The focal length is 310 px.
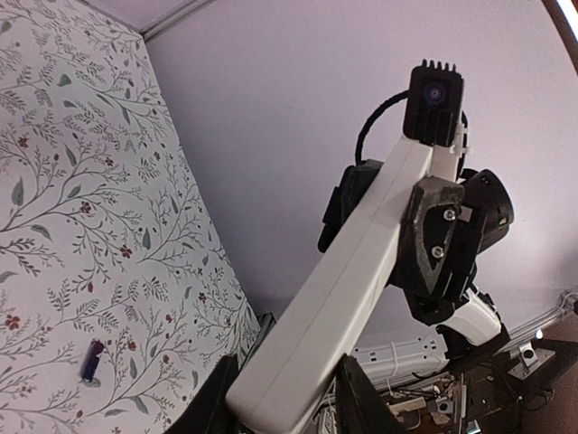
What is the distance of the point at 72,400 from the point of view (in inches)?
7.57

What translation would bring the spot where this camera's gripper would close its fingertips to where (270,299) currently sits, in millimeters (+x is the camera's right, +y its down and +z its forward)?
(-37, 143, 582)

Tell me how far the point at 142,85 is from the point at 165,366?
0.489m

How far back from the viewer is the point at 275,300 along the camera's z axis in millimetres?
673

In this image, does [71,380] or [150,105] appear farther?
[150,105]

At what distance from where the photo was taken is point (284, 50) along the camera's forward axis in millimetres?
586

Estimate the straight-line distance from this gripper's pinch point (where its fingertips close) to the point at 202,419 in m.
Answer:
0.040

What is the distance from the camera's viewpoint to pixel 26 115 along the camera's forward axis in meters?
0.245

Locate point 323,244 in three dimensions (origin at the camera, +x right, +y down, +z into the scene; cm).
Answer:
(2.4, 2.1, 20.1)

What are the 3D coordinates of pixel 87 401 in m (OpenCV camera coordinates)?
(-0.183, 0.174, 0.205)

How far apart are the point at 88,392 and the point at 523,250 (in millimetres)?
800

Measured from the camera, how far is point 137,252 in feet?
1.203

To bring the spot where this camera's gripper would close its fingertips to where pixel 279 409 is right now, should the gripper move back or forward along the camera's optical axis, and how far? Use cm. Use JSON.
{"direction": "back", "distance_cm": 3.0}

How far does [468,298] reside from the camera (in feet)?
0.928

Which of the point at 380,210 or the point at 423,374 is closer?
the point at 380,210

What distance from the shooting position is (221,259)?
581 mm

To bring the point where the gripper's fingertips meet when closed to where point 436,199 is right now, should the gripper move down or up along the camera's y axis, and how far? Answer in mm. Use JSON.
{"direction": "up", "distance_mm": 58}

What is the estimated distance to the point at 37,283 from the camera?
21.2 centimetres

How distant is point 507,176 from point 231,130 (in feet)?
1.966

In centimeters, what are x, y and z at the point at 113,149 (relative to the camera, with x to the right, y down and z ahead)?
(-24.5, -8.9, 38.4)

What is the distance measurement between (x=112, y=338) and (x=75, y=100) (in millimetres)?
306

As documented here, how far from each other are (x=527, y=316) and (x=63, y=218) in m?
0.922

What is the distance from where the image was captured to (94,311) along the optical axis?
26.5 centimetres

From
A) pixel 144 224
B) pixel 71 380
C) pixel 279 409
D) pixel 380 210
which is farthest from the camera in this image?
pixel 144 224

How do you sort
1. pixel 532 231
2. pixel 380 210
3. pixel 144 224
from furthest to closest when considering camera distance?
pixel 532 231
pixel 144 224
pixel 380 210

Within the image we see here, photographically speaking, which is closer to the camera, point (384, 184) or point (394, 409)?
point (384, 184)

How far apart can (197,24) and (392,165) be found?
0.680 m
